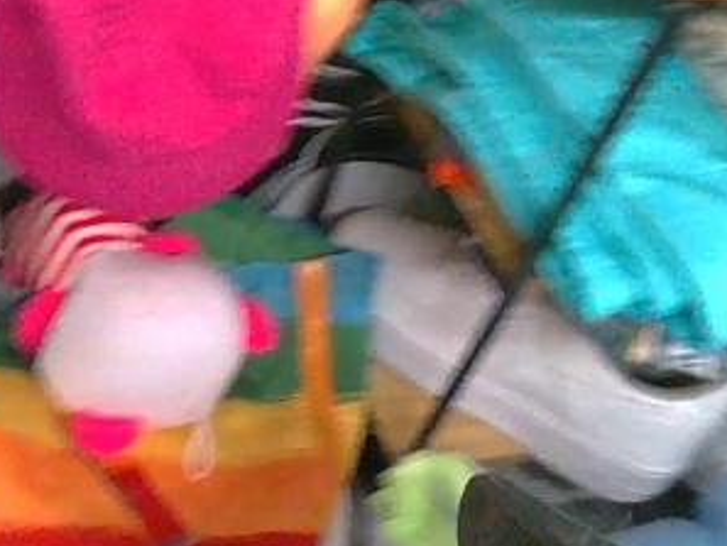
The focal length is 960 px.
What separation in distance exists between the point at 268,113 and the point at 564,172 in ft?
0.501

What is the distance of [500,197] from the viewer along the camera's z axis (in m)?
0.500

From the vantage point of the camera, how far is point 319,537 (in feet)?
1.735

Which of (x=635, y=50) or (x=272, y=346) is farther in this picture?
(x=272, y=346)

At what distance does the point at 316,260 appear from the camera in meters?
0.638

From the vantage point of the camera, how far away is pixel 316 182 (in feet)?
2.318

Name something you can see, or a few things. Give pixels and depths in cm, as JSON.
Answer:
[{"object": "rainbow-striped bag", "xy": [152, 446], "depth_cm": 54.6}]

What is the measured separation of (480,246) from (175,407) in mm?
193

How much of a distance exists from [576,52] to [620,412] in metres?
0.215

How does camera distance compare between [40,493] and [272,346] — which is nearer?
[40,493]

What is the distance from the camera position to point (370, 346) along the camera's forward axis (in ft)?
2.185

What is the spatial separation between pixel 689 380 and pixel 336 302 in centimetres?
21.7

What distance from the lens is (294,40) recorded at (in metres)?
0.460

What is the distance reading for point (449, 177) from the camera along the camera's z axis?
53.1 cm

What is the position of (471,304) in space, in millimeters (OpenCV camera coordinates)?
(68, 22, 644)

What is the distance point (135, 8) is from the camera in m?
0.407

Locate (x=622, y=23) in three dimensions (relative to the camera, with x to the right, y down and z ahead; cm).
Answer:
(13.5, -13.1, 55.4)

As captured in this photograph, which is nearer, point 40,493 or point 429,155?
point 40,493
